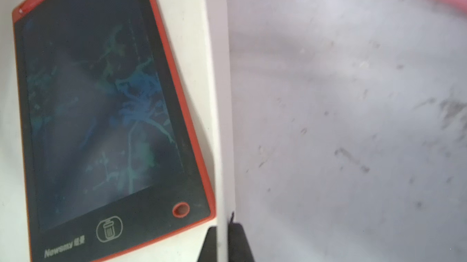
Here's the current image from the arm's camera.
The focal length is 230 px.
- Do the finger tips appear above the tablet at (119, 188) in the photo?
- No.
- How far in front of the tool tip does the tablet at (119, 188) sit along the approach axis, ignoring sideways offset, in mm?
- 50mm along the approach axis.
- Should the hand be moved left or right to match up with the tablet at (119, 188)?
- Left, as far as I can tell.
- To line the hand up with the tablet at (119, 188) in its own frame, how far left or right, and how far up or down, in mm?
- It's 68mm left and 25mm down.
